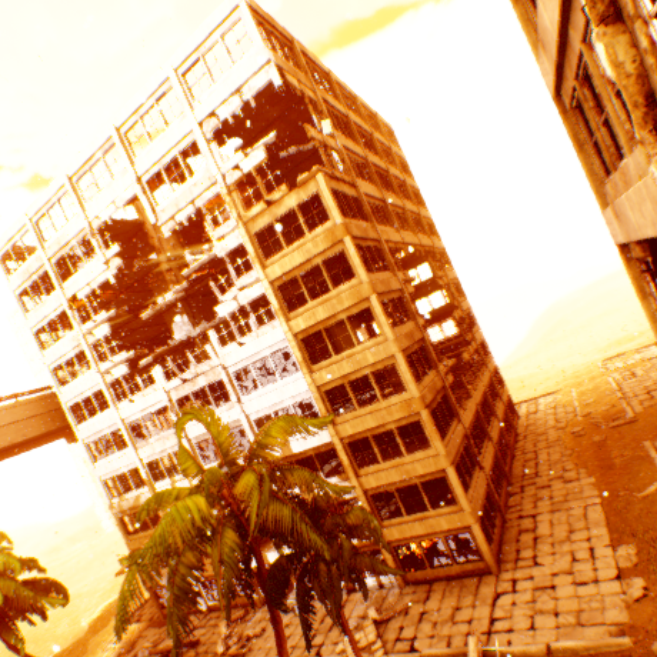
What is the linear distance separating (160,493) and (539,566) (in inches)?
699

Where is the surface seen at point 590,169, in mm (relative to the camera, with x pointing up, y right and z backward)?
(2904, 4852, -9097)

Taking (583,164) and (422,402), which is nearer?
(583,164)

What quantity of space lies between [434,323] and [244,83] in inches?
1148

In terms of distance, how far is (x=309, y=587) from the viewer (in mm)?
13197

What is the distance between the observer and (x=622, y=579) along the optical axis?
17.8 m

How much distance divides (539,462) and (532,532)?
9.34m

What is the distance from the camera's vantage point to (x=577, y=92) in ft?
25.1

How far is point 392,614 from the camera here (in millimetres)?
20946

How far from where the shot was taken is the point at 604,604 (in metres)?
16.8

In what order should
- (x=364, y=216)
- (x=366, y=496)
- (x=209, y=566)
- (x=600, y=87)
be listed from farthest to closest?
(x=209, y=566)
(x=364, y=216)
(x=366, y=496)
(x=600, y=87)

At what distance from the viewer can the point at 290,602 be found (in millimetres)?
26428

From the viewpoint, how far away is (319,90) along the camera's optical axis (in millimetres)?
28110

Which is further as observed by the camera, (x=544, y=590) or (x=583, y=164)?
(x=544, y=590)

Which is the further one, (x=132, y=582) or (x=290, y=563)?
(x=290, y=563)

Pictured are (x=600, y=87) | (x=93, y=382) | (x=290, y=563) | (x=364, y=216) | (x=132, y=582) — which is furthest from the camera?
(x=93, y=382)

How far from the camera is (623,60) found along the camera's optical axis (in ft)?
15.1

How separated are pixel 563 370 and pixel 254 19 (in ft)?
170

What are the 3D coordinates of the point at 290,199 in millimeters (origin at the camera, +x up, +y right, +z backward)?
(6265, -1936, -23304)

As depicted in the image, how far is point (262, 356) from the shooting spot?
25.2m

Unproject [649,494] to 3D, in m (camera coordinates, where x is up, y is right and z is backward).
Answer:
(-8.31, 15.80, -22.60)

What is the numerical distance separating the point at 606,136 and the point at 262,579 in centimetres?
1375

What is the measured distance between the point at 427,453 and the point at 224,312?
1334 cm
